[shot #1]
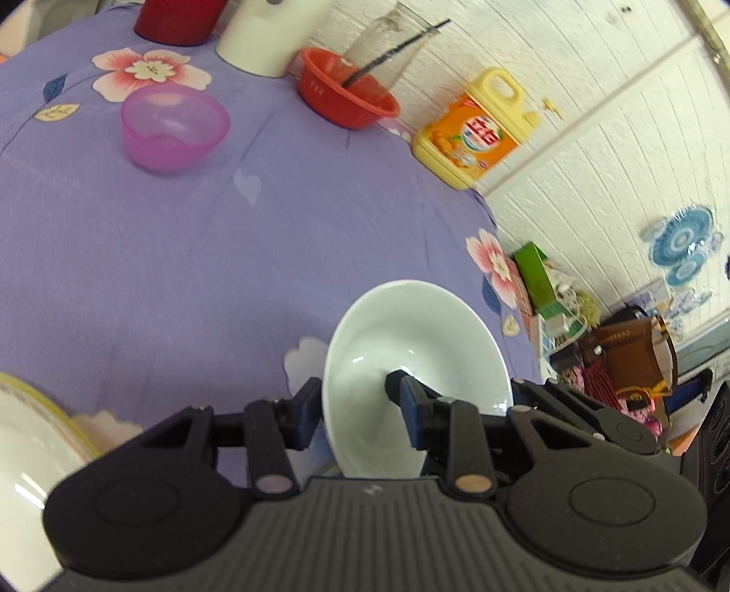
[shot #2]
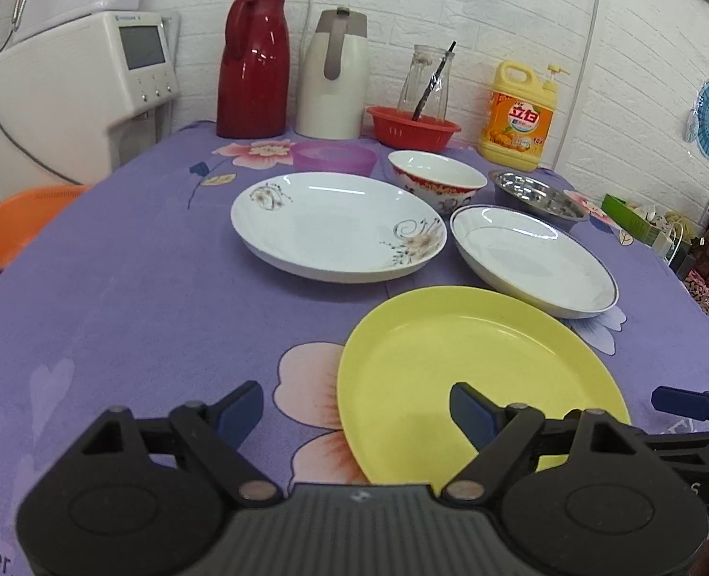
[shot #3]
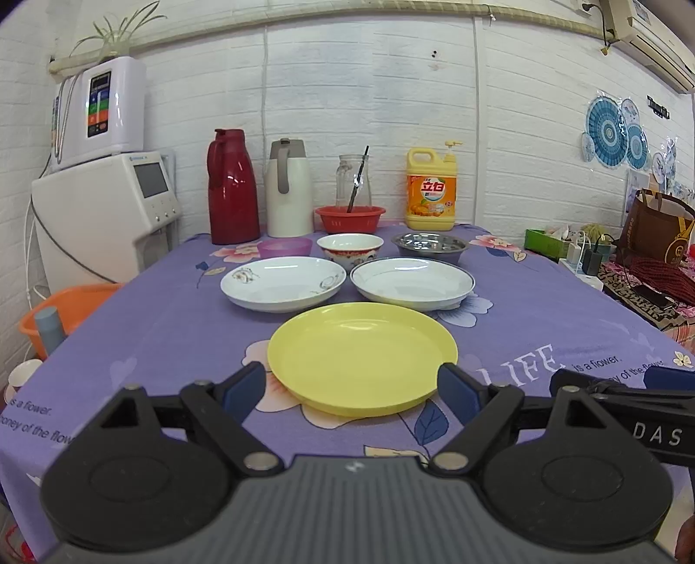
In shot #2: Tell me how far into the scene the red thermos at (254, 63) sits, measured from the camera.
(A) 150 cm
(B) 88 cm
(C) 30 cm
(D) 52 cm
D
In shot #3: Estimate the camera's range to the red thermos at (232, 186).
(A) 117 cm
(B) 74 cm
B
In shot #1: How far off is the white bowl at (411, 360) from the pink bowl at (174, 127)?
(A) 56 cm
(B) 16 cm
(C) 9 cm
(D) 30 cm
D
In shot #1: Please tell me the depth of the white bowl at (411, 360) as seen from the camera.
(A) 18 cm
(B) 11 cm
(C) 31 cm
A
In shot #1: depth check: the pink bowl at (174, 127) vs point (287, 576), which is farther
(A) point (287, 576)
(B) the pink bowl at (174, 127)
B
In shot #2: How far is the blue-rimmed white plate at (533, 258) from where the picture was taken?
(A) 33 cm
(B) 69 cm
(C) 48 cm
A
